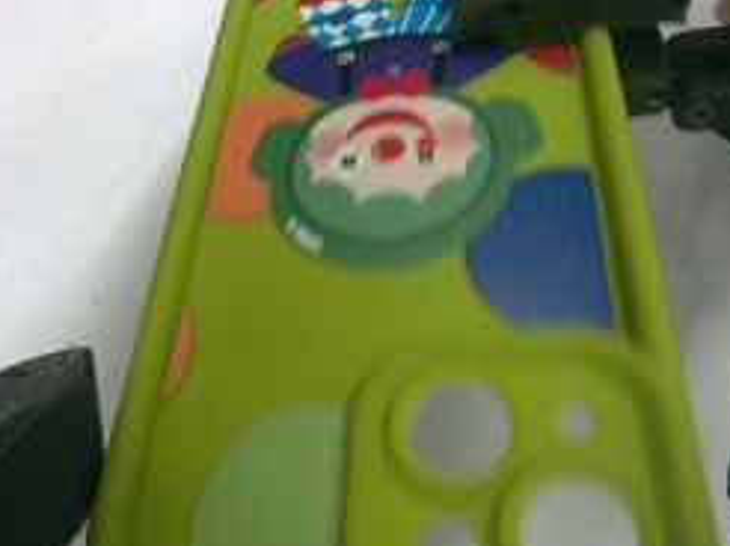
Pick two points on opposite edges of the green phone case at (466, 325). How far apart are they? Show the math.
True size ≈ 8.1 cm
Endpoints: (147, 313), (674, 334)
Size in the image = √((674 - 147)² + (334 - 313)²) = 527 px
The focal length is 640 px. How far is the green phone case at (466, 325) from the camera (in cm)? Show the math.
Depth = focal length · true size / size in the image = 640 · 8.1 / 527 = 9.8 cm
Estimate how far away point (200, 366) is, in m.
0.10
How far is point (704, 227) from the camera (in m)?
0.21
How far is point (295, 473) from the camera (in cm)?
9.4
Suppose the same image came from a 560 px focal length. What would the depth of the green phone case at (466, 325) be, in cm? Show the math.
Depth = focal length · true size / size in the image = 560 · 8.1 / 527 = 8.6 cm
